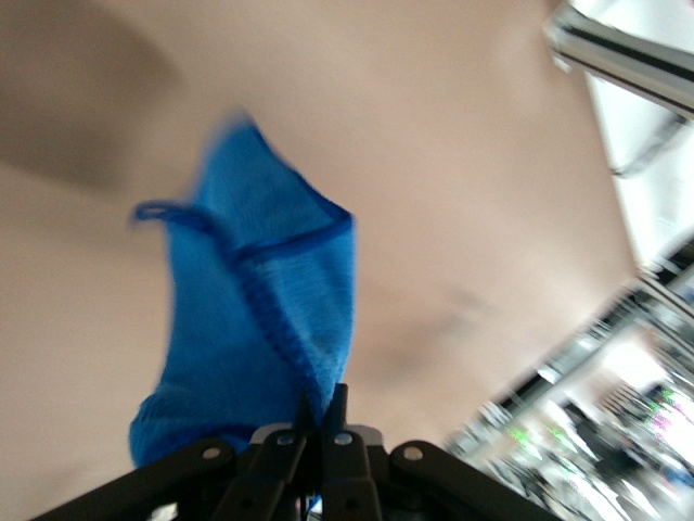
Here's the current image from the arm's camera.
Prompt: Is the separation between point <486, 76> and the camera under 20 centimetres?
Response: no

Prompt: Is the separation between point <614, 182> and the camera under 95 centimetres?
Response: yes

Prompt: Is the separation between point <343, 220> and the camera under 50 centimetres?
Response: yes

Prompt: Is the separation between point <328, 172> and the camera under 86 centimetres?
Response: yes

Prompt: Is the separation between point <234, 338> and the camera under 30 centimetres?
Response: yes

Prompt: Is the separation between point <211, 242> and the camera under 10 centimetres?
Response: no

